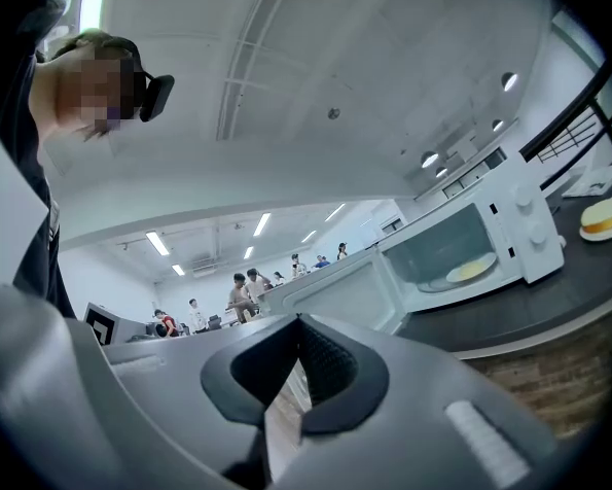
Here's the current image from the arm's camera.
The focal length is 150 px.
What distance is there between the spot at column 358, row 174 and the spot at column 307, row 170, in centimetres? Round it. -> About 149 centimetres
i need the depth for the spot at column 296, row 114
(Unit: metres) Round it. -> About 2.22 metres
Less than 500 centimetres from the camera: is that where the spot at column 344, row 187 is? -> Yes
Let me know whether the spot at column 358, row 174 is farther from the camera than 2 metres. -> Yes
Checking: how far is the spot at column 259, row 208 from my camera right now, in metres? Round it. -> About 2.10 metres
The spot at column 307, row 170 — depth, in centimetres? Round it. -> About 259 centimetres
